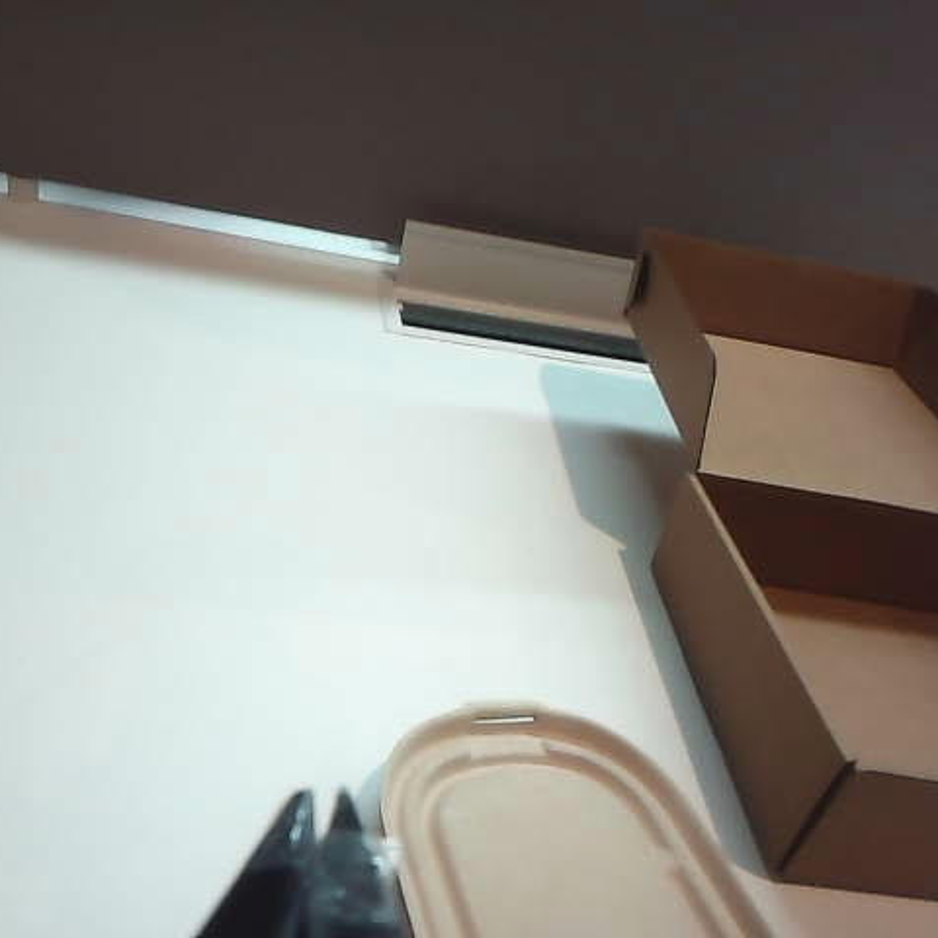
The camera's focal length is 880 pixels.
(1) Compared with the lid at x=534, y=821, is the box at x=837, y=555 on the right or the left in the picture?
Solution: right
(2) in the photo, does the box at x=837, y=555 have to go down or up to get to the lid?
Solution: down
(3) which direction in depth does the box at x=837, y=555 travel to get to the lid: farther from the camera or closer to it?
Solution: closer
